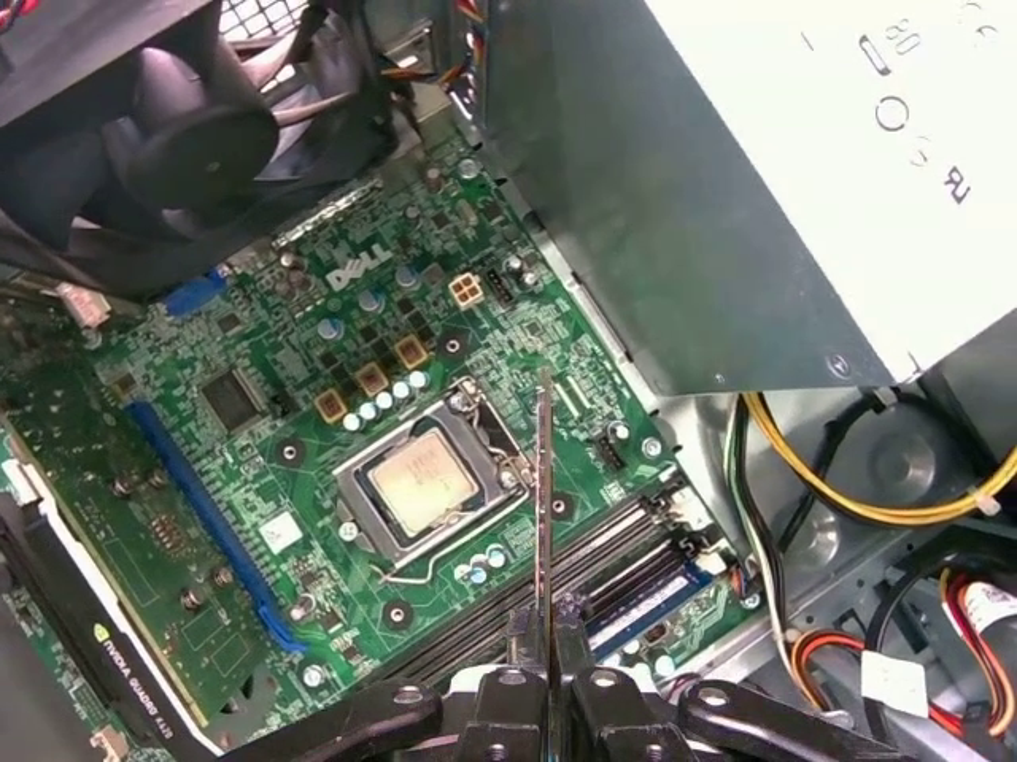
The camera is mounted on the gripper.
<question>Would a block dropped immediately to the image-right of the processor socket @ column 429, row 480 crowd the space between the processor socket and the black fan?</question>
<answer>No</answer>
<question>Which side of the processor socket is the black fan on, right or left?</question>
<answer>Left</answer>
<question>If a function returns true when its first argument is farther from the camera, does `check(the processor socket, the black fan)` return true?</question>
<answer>Yes</answer>
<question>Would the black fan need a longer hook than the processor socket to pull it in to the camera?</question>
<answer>No</answer>
